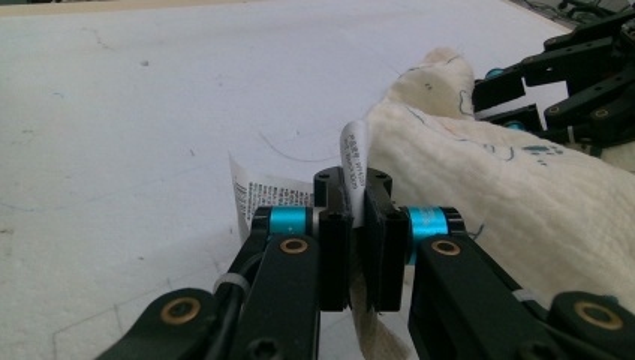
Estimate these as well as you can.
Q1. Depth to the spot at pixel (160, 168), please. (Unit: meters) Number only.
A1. 0.173

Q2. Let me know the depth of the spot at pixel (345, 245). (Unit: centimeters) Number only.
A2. 7.8

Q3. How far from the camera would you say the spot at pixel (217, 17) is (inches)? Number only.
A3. 12.0

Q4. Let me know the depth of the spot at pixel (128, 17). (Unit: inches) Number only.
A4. 11.0

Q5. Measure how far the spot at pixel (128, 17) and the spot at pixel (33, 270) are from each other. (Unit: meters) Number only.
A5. 0.238

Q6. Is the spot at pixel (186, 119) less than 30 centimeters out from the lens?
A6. yes

